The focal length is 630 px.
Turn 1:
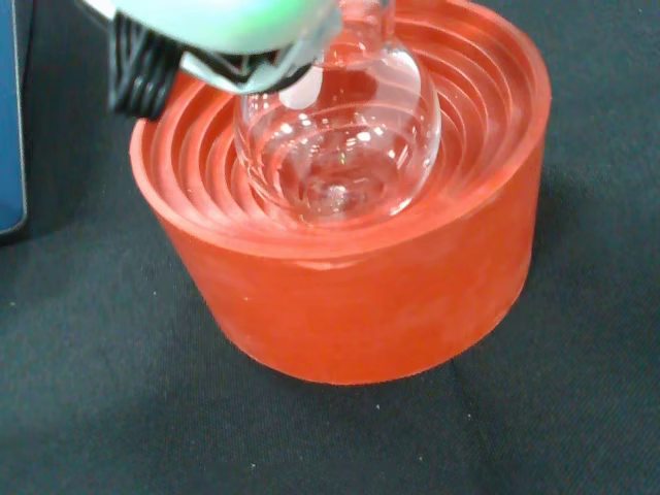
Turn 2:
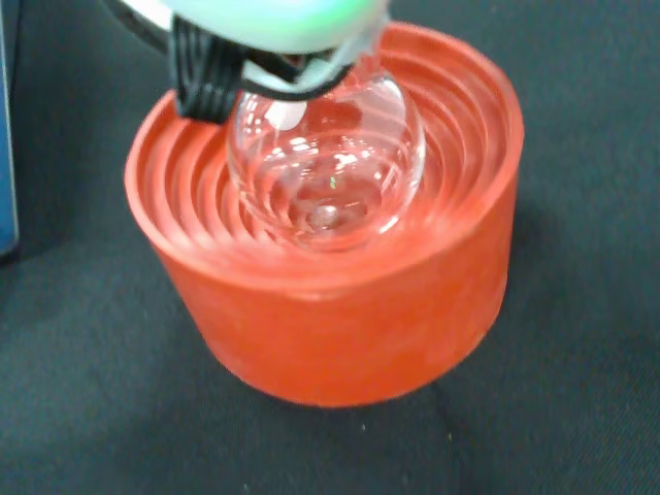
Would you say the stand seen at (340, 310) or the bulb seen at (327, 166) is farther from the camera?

Looks like the bulb.

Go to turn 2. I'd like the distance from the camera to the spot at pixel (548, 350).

0.161 m from the camera.

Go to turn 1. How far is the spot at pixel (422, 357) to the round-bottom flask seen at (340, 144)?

Close to 0.052 m.

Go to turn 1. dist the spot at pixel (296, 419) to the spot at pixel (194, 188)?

It comes to 0.059 m.

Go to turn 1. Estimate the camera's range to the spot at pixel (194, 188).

Around 0.146 m.

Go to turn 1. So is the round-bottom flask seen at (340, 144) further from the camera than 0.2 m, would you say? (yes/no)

No

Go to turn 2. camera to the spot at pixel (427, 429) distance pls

0.152 m or so.

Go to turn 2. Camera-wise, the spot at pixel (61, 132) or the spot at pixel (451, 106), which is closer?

Going with the spot at pixel (451, 106).

